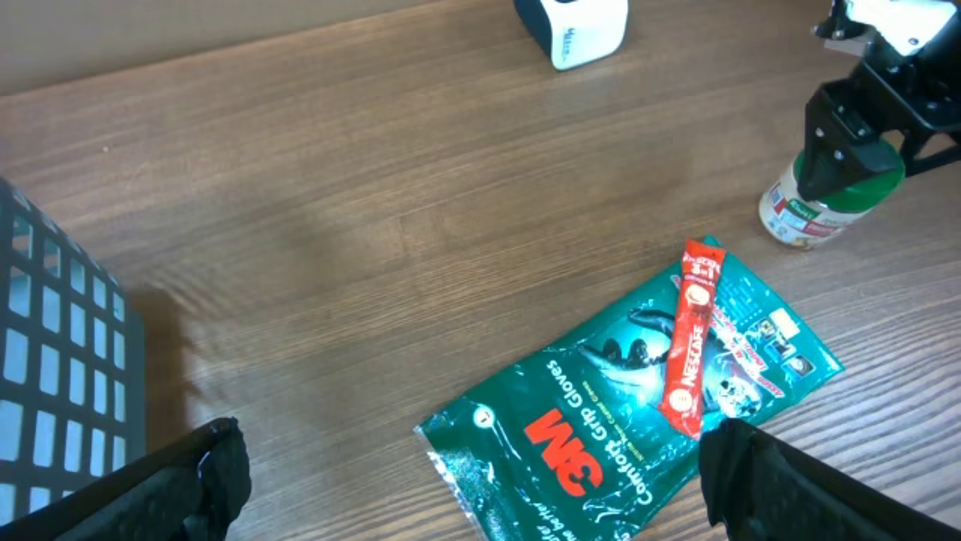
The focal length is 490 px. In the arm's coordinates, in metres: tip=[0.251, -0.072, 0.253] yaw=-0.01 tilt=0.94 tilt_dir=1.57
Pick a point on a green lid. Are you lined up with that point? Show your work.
Green lid: at (862, 196)
Where the gripper would land if lowered straight down: (482, 500)
Gap right in the image: about 0.266 m
Gap up in the image: about 0.193 m
Image right, in the arm's axes = (cos(yaw), sin(yaw)) = (cos(-0.01), sin(-0.01)) = (1.000, -0.010)
Image up, in the arm's axes = (-sin(yaw), cos(yaw)) = (0.010, 1.000)
Move = gap right * image right + gap up * image up = 0.266 * (1.000, -0.010) + 0.193 * (0.010, 1.000) = (0.268, 0.190) m
New position = tip + move = (0.251, -0.072) + (0.268, 0.190) = (0.519, 0.118) m
Length of the move = sqrt(0.268^2 + 0.190^2) = 0.329 m
Lined up (within 0.02 m)? 0.329 >= 0.02, so no
